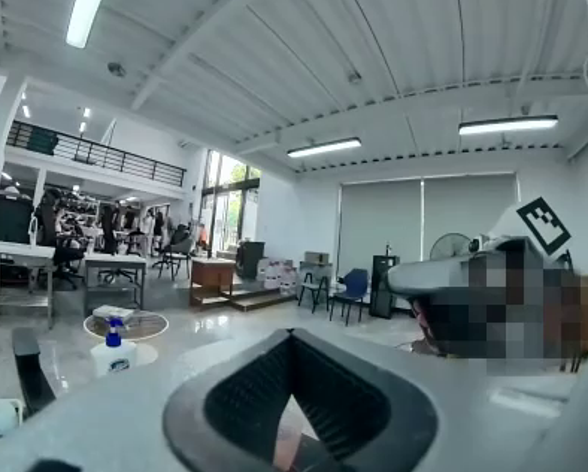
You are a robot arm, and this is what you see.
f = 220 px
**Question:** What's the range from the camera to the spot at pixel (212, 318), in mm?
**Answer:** 2901

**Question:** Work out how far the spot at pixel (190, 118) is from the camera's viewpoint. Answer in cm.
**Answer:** 303.3

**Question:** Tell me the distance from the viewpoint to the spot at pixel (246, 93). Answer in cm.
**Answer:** 244.2

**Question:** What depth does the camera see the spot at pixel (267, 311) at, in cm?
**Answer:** 358.4

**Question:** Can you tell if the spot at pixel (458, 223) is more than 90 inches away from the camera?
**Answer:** Yes

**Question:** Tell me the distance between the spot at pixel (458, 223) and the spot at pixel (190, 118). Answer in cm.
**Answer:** 499.7

